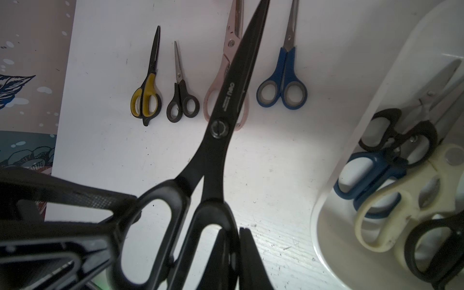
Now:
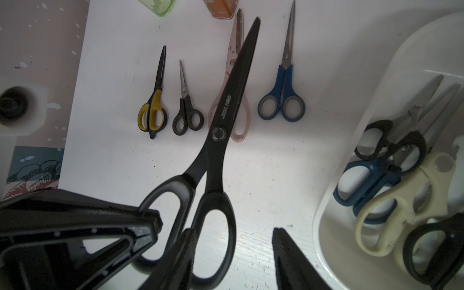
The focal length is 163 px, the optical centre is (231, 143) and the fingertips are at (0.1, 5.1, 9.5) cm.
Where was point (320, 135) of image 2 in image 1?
[322, 124]
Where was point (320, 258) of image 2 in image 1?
[317, 252]
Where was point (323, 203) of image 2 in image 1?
[323, 196]
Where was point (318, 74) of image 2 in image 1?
[323, 57]
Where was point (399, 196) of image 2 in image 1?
[404, 190]
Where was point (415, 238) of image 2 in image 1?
[418, 234]
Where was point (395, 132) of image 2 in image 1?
[404, 122]
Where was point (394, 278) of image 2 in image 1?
[394, 275]
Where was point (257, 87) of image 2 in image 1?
[256, 71]
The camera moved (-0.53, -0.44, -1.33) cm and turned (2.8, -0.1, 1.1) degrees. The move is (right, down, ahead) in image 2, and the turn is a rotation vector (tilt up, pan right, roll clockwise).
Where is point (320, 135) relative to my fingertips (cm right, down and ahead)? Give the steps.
In image 1: (322, 124)
Lens distortion: small
Corrected for the turn = (322, 124) rotated by (-2.8, 0.1, -1.1) degrees = (322, 130)
Parallax in y = 130 - 135 = -5 px, too small to triangulate
Depth by eye ≈ 21.8 cm
Right of the camera = (x - centre x) * depth / focal length = (320 - 231) * 21.8 / 163 = 11.9 cm
Down from the camera = (y - centre y) * depth / focal length = (135 - 143) * 21.8 / 163 = -1.1 cm
Offset = (right, down, depth) - fingertips = (11.9, -1.1, 21.8) - (0.1, 5.1, 9.5) = (11.8, -6.2, 12.3) cm
Between the fingers? no
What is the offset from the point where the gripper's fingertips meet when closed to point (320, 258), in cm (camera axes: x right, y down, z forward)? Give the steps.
In image 1: (317, 252)
Lens distortion: small
Corrected for the turn = (317, 252) rotated by (-2.8, 0.1, -1.1) degrees = (323, 262)
Parallax in y = 262 - 258 = 4 px, too small to triangulate
Depth by eye ≈ 15.0 cm
Right of the camera ≈ 8.2 cm
Down from the camera ≈ 9.9 cm
Offset = (right, down, depth) - fingertips = (8.2, 9.9, 15.0) - (0.1, 5.1, 9.5) = (8.1, 4.8, 5.5) cm
Between the fingers? no
